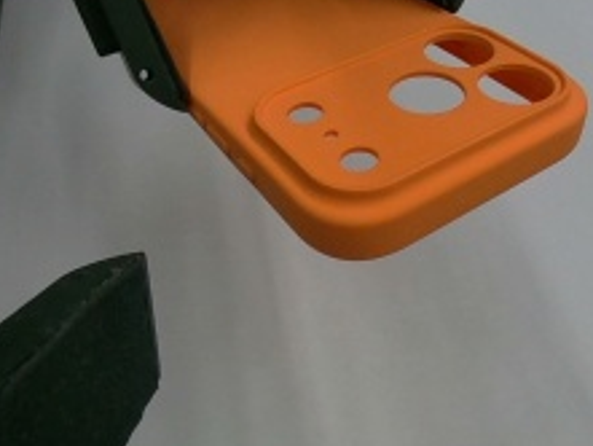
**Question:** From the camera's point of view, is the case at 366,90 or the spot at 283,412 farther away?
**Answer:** the spot at 283,412

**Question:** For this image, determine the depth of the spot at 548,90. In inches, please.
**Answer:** 5.1 in

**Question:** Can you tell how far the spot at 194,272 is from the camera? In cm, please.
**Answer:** 24.4 cm

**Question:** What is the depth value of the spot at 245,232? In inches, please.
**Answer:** 10.3 in

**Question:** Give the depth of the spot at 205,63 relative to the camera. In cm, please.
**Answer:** 15.3 cm

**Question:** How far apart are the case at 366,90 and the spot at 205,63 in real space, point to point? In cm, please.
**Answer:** 4.5 cm

